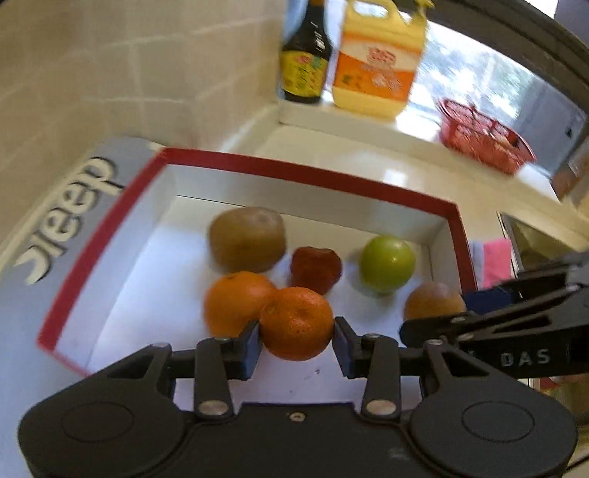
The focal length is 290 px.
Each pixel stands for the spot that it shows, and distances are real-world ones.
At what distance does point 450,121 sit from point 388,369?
468 mm

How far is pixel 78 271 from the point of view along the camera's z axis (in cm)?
16.9

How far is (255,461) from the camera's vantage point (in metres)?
0.042

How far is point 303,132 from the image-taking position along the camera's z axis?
1.605ft

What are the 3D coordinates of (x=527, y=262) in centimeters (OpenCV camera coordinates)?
(38.1, 3.1, 35.4)

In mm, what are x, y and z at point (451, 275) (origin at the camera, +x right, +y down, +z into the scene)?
(140, 31, 227)

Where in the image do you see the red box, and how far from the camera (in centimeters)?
[295, 172], 25.8 centimeters

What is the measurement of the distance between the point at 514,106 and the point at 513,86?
0.050 metres

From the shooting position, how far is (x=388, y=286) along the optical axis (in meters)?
0.231

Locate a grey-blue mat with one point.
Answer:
[34, 256]

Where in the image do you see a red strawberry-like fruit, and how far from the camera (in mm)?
(314, 265), 221 mm

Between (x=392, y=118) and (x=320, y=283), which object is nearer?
(x=320, y=283)

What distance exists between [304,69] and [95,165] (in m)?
0.353

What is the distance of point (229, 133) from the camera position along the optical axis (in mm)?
359

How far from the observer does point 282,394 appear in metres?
0.187

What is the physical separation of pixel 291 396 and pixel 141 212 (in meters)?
0.210

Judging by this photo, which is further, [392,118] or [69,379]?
[392,118]

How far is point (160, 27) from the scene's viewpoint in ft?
0.659

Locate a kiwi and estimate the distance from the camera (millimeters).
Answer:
[247, 239], 222 millimeters

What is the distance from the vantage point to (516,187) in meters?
0.430

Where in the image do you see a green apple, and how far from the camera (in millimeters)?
(387, 263), 226 millimeters

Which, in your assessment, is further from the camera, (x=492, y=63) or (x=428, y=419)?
(x=492, y=63)
